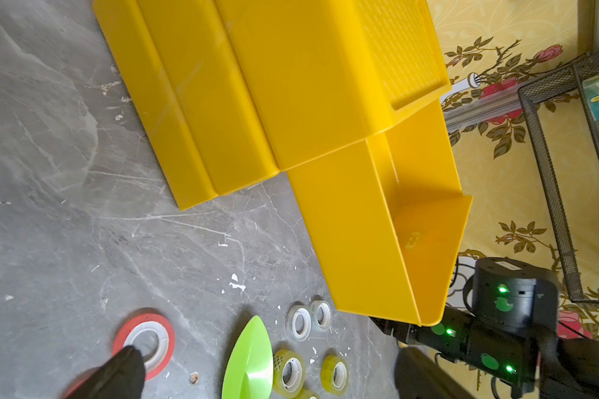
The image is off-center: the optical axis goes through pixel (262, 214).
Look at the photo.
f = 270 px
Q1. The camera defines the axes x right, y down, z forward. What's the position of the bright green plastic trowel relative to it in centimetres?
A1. (-2.1, 18.8, 30.1)

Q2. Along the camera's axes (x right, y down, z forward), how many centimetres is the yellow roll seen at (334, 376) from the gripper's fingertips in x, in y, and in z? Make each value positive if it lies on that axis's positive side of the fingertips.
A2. (10.5, 18.7, 31.3)

